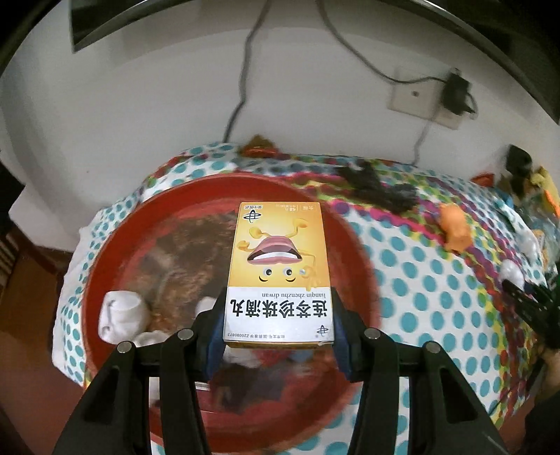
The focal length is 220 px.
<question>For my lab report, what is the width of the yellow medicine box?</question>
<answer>5.3 cm</answer>
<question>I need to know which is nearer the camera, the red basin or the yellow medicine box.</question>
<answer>the yellow medicine box</answer>
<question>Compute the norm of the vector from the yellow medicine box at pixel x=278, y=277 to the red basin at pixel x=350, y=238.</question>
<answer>13.8 cm</answer>
